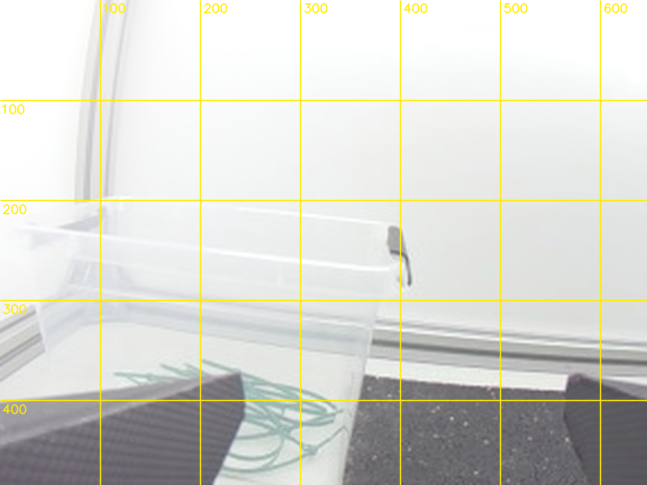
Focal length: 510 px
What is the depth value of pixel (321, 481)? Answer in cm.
Around 34.2 cm.

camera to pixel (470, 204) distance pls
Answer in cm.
Around 59.7 cm.

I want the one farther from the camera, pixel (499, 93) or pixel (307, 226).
Pixel (499, 93).

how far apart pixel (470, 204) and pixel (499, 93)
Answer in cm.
Around 14.0 cm.

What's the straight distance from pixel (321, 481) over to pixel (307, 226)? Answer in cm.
Around 21.9 cm.

